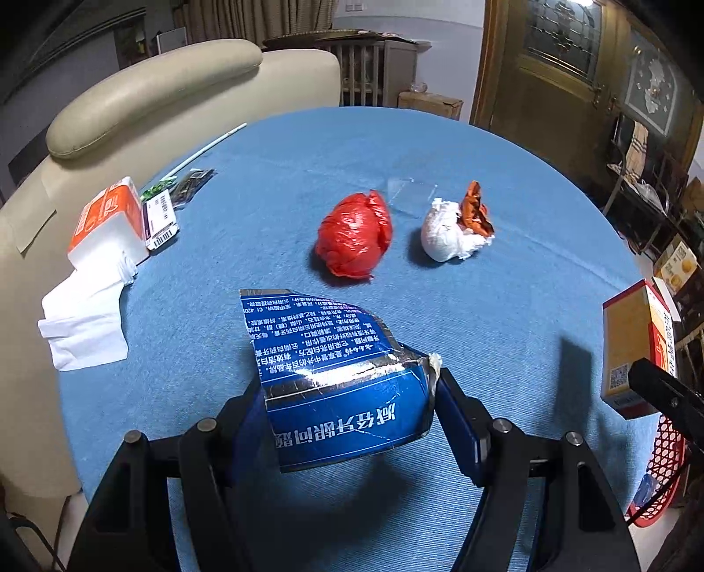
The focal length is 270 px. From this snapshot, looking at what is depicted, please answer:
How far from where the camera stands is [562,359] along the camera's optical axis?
0.17 metres

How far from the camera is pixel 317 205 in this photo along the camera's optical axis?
0.28 meters

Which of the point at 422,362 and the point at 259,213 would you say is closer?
the point at 422,362

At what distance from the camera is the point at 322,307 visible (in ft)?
0.41

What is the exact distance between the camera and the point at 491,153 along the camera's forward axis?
1.301ft

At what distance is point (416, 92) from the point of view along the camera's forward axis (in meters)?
1.70

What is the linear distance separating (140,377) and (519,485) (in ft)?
0.79

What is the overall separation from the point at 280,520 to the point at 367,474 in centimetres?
6.0

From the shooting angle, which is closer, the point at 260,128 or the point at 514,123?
the point at 260,128

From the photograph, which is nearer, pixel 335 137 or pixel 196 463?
pixel 196 463

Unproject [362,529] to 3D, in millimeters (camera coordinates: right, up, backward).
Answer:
(7, -128, -112)

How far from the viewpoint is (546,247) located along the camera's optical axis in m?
0.24

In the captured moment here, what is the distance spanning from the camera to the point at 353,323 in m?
0.12

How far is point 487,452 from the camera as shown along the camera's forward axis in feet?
0.21

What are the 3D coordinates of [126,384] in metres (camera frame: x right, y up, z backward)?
(-0.184, -0.067, -0.156)

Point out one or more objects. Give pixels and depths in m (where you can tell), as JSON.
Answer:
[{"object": "tissue pack", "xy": [108, 220]}, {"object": "barcode packet", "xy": [160, 214], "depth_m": 0.260}, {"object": "thin white stick", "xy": [207, 148], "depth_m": 0.416}, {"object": "torn blue carton", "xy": [334, 379], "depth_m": 0.101}, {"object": "round blue table", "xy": [286, 145], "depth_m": 0.387}, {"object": "crumpled red bag", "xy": [354, 233], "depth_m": 0.191}]

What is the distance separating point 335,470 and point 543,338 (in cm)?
18.6

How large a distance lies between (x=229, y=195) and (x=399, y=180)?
0.709ft
